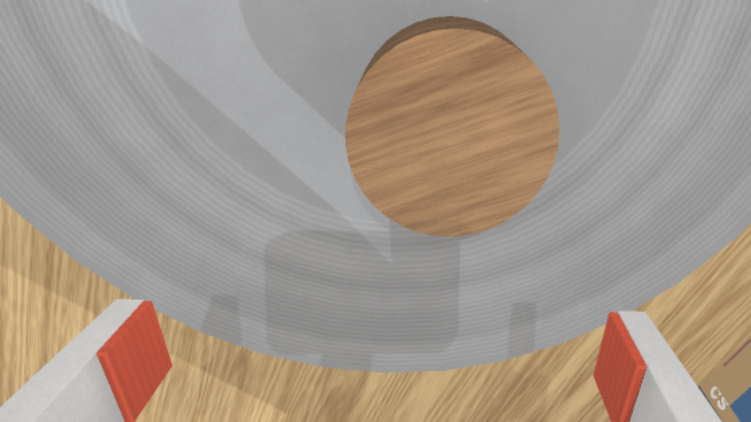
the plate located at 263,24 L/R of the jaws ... left
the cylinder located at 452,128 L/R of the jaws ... right
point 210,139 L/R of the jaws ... left
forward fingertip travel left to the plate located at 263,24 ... 7.3 centimeters
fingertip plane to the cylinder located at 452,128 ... 4.9 centimeters
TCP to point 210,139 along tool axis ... 7.4 centimeters
